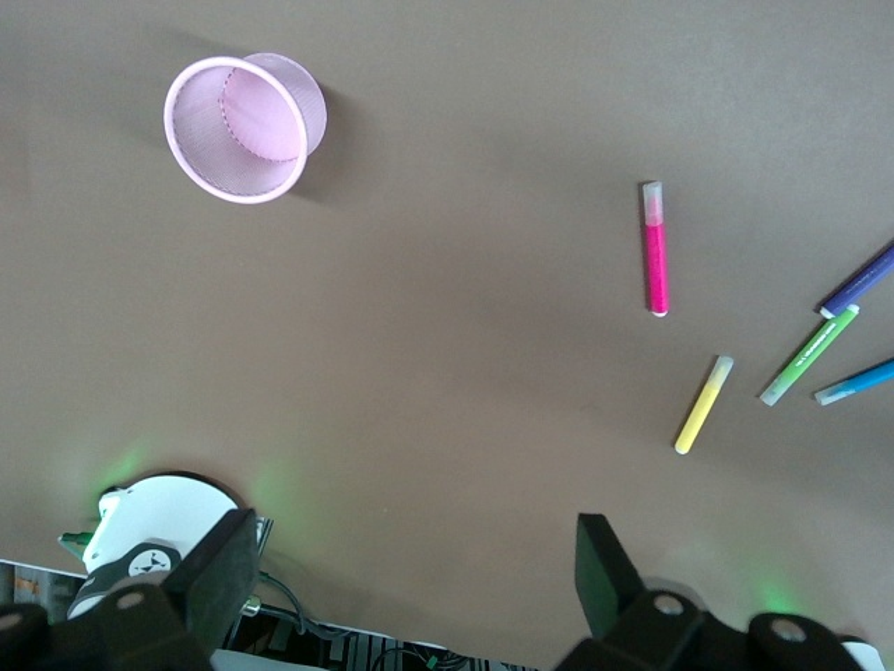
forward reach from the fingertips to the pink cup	28.5 centimetres.
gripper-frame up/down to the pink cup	Up 20.8 centimetres.
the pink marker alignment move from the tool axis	Right 19.4 centimetres and up 11.6 centimetres.
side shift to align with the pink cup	Left 15.8 centimetres.
